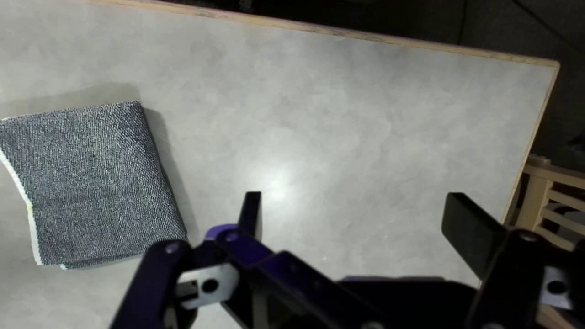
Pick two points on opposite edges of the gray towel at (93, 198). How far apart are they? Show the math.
Physical span ≈ 24.4 cm
Edge pixels: (63, 110), (115, 259)
Apparent span = √((115 - 63)² + (259 - 110)²) = 158 px
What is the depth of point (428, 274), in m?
0.699
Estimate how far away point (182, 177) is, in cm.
54.7
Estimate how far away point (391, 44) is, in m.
0.520
